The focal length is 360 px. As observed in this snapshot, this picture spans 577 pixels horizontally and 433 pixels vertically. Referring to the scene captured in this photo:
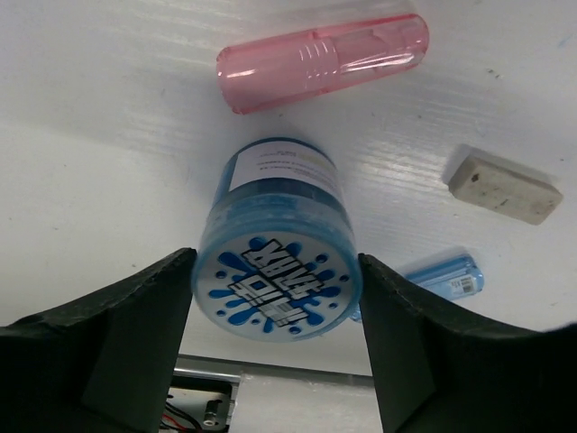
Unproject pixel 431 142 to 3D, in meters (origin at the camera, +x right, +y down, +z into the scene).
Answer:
(0.069, -0.037, 0.171)

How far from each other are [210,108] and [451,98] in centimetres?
10.9

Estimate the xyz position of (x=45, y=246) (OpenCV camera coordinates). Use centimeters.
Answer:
(-14.6, 1.6, 21.0)

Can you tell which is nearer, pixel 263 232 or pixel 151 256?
pixel 263 232

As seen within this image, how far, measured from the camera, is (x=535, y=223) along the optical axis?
18.7 centimetres

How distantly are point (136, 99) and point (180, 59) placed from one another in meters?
0.03

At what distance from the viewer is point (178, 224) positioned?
20.0 cm

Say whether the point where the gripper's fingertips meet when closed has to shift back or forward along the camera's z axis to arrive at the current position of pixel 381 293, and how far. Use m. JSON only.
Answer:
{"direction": "back", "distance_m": 0.038}

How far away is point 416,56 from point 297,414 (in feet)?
0.99

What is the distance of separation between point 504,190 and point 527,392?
15.0cm

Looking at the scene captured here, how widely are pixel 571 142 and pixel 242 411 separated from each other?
312 millimetres

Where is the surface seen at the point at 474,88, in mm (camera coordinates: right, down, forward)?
(83, -58, 157)

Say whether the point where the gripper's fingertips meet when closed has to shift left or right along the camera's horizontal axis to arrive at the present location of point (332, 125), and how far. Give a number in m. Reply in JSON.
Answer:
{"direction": "right", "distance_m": 0.027}

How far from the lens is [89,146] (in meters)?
0.17

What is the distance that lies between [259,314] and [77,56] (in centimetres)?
13.2

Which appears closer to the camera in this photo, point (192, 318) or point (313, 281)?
point (313, 281)

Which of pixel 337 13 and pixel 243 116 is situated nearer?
pixel 337 13

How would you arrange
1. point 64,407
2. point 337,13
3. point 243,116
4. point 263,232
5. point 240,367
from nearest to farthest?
point 64,407
point 263,232
point 337,13
point 243,116
point 240,367

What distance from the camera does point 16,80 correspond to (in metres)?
0.15

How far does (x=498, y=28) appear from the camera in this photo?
0.468 ft

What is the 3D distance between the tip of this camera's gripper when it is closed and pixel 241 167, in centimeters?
4.2

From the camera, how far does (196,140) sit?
171mm

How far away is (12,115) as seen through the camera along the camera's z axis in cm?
16.3

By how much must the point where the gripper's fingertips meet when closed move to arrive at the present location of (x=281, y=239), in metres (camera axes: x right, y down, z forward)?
(0.004, -0.010, -0.033)

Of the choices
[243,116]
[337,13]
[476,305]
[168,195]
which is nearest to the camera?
[337,13]

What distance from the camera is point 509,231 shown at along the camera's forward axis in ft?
0.67

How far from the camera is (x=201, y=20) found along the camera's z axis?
141 millimetres
